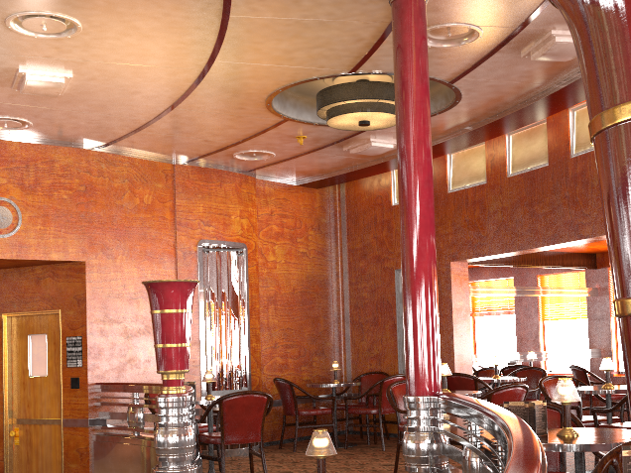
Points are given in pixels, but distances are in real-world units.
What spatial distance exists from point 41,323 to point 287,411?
277 cm

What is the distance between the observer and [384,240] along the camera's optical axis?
1092 centimetres

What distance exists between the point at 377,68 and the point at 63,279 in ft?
13.0

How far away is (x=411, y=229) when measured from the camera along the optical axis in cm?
501

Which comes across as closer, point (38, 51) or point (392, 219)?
point (38, 51)

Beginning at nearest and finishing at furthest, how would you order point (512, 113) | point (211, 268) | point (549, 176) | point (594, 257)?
point (512, 113) < point (549, 176) < point (211, 268) < point (594, 257)

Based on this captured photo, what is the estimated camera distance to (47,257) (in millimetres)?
8431

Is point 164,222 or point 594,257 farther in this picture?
point 594,257

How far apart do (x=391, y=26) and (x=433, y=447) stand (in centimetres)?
271

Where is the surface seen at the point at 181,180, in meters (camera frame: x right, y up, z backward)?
(-1.44, 0.59, -9.60)

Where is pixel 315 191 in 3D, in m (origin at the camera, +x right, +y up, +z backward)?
(0.01, 0.57, -11.32)

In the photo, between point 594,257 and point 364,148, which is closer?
point 364,148

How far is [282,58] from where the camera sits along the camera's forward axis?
6.37 metres

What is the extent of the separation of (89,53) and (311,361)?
569 centimetres

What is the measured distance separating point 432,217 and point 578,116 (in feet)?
12.7

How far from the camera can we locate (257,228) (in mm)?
10454

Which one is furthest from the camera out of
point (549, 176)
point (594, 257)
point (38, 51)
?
point (594, 257)

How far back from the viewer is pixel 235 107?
7.63 meters

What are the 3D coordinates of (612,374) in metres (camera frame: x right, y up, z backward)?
(3.88, -1.80, -11.25)

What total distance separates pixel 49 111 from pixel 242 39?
2.41m

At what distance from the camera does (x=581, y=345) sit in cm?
1125

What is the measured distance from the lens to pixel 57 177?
8.59 meters

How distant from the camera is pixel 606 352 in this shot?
1135 cm
